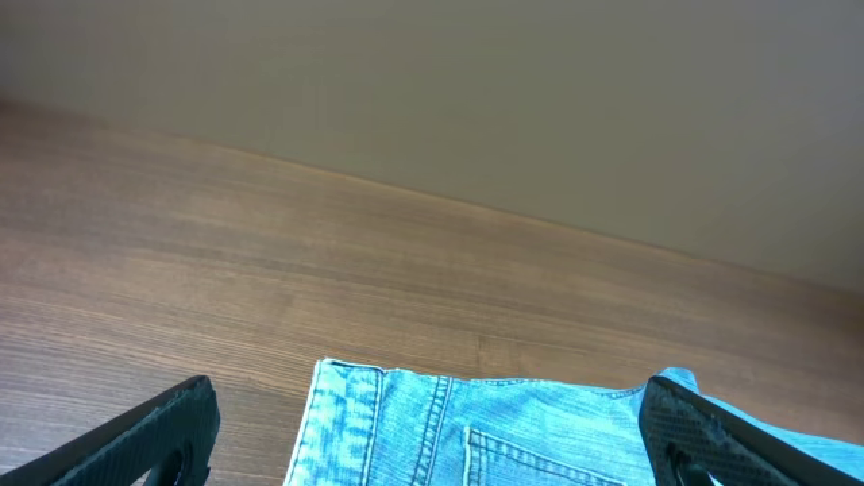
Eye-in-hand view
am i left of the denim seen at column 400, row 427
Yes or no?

No

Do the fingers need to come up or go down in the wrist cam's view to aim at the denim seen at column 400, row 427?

In the picture, down.

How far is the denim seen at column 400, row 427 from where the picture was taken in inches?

The depth is 11.3 inches.

